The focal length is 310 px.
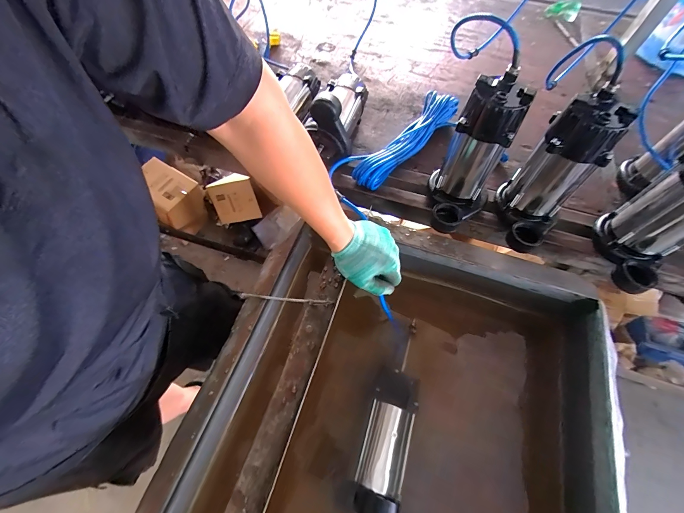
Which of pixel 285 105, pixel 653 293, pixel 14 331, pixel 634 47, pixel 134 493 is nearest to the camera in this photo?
pixel 14 331

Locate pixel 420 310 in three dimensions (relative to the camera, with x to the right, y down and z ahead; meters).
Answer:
(0.180, 0.124, 0.713)

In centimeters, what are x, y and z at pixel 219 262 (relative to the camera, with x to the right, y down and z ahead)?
(-52.8, 2.6, 133.2)

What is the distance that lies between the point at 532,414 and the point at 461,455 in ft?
0.508

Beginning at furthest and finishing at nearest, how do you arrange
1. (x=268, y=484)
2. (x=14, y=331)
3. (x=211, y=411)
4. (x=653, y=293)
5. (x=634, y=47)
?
(x=653, y=293), (x=634, y=47), (x=211, y=411), (x=268, y=484), (x=14, y=331)

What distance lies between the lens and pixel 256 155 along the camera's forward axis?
1.059 ft

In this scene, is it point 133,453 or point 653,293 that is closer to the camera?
point 133,453

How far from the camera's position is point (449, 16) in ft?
3.307

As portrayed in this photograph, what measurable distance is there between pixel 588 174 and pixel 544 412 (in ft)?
1.387

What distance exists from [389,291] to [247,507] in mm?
343

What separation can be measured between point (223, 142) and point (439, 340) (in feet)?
1.917

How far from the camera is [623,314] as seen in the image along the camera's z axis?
113.7 cm

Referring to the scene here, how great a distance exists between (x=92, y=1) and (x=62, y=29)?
23 mm

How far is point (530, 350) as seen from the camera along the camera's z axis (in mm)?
643

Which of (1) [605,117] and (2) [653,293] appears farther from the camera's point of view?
(2) [653,293]

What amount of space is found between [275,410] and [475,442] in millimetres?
384

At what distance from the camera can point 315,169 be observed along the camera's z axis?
368mm

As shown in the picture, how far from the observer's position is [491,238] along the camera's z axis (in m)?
0.642

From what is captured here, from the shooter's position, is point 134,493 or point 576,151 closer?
point 576,151

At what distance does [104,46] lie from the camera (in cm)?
19.3

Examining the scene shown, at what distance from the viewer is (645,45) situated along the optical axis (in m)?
0.871

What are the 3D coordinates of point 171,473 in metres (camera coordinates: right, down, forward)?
(-0.219, 0.278, 0.397)

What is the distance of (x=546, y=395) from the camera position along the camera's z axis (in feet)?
1.893
